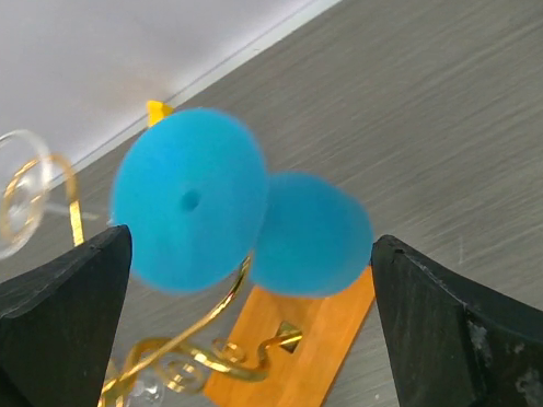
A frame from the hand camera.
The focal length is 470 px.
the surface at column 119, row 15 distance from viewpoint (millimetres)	489
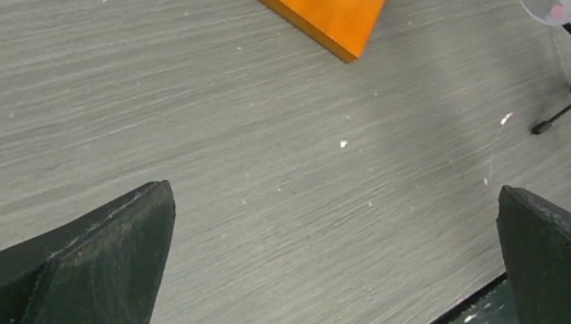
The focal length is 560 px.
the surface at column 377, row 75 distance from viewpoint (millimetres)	562
